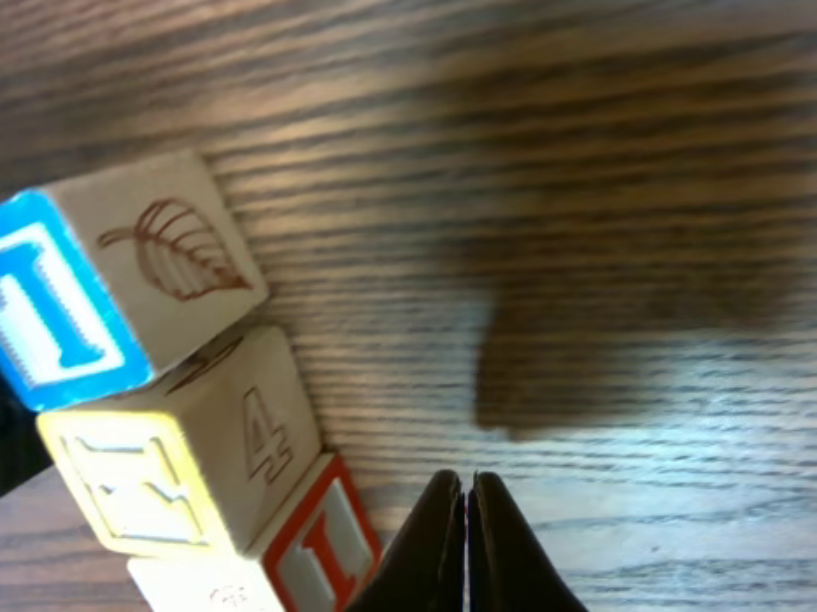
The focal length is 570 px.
Operator: I need to line up with the blue block seen at (9, 263). How far sideways in mm? Return JSON. Positive means right.
Robot: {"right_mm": -64}
Operator: up/down in my cam frame to face the blue block seen at (9, 263)
Return JSON.
Robot: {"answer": "up"}
